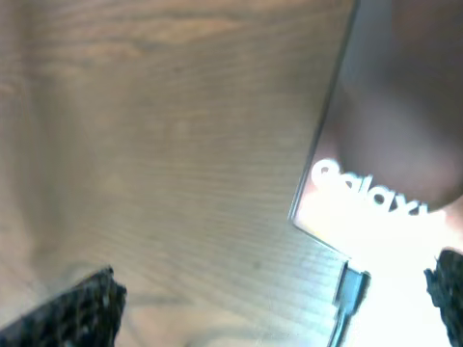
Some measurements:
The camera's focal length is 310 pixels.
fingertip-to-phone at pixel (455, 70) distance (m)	0.102
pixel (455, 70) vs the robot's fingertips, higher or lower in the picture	higher
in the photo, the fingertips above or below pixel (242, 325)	above
